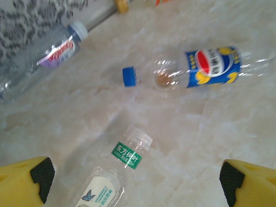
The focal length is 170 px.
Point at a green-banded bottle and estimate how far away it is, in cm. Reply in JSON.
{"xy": [125, 159], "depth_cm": 21.5}
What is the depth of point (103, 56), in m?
0.317
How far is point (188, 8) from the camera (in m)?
0.347
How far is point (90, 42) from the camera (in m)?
0.327
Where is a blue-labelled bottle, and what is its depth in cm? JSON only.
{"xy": [211, 67], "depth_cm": 24.2}
